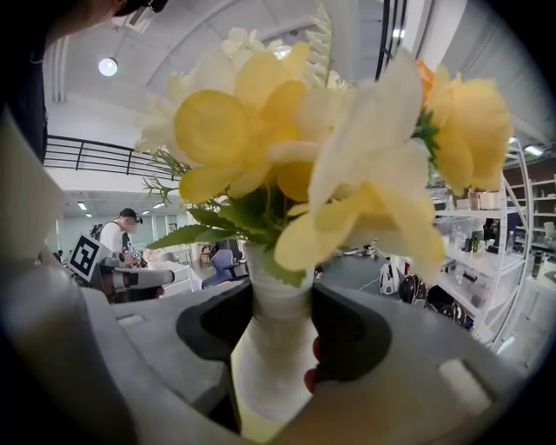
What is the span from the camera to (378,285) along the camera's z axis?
176.1cm

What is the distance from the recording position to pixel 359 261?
9.608 ft

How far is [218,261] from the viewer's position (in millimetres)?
1918

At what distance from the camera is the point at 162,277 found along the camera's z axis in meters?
0.176

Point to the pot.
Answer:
(270, 348)

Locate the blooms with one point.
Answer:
(287,131)

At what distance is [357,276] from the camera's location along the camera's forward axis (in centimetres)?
221.3

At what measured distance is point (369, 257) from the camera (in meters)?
2.988

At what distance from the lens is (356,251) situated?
351.6 centimetres
